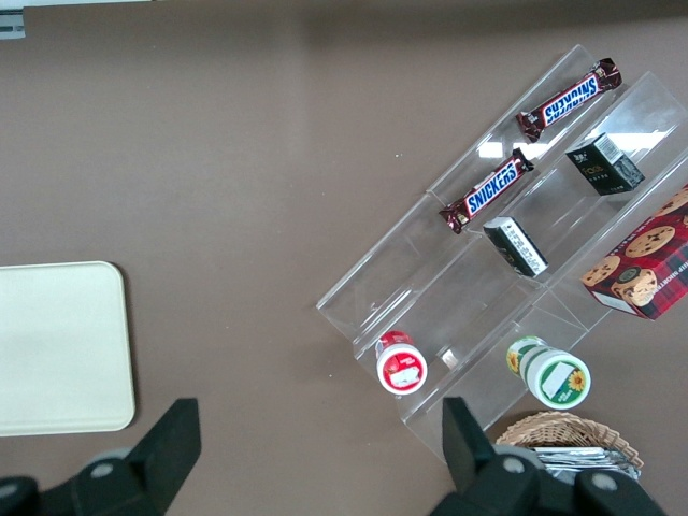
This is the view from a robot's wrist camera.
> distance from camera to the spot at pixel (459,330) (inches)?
24.5
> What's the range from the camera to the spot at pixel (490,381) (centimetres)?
54.4
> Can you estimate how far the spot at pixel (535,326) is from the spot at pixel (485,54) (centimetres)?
38.3
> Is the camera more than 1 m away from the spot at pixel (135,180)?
no
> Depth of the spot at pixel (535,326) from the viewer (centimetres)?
52.2
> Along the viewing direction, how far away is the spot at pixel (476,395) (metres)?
0.545
